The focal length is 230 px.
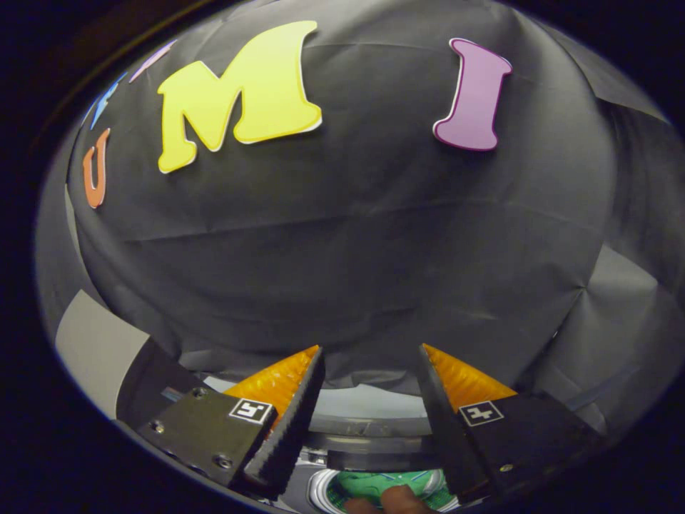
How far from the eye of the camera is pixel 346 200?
0.396 metres

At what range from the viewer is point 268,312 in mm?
605

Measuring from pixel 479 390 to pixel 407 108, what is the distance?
408 millimetres

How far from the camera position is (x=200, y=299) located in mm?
597

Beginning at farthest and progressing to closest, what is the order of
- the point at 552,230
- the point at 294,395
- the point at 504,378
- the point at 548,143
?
the point at 504,378 > the point at 552,230 > the point at 548,143 > the point at 294,395

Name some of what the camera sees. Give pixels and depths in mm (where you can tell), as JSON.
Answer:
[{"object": "light grey panel", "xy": [96, 349]}, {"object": "black cloth wall", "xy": [357, 235], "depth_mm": 445}, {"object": "washing machine", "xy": [372, 415]}]

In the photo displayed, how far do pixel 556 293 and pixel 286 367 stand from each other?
0.580 m

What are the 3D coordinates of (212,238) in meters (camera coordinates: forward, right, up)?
(0.445, -0.289, 0.048)

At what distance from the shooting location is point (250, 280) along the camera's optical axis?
528mm

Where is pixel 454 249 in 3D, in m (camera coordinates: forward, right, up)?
(0.464, 0.246, 0.020)

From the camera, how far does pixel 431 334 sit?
0.643 m

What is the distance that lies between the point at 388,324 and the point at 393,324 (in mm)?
15

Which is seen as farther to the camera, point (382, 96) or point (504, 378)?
point (504, 378)

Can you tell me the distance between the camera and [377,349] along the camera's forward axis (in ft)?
2.432

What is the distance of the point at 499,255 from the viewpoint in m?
0.440

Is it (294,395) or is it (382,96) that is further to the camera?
(382,96)

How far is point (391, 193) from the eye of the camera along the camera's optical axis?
38.9 cm

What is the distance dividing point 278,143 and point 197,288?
0.504m
